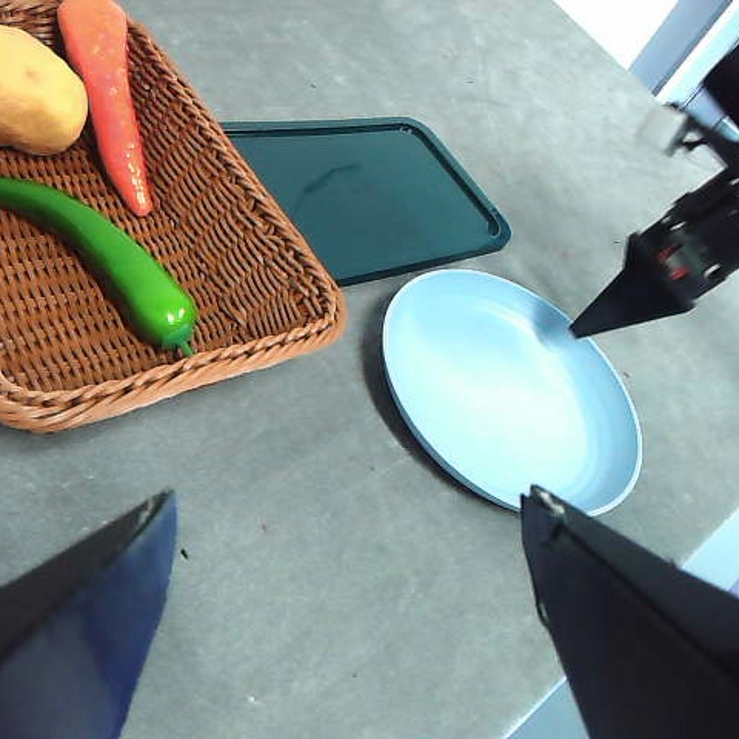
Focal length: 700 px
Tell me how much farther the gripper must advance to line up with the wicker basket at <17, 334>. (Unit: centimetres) ~22.3 cm
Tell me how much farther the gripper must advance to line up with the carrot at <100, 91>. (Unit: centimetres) ~33.7 cm
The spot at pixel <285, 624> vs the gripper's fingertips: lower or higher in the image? Lower
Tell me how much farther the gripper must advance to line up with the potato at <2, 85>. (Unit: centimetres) ~30.3 cm
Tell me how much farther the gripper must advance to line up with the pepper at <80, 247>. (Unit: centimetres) ~26.4 cm
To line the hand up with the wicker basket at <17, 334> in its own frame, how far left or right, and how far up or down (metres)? Left 0.168 m; down 0.035 m
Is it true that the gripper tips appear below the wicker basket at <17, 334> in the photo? Yes
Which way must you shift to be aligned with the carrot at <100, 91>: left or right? Left
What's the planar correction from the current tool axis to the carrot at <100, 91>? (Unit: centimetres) Left 15.0 cm; up 8.1 cm
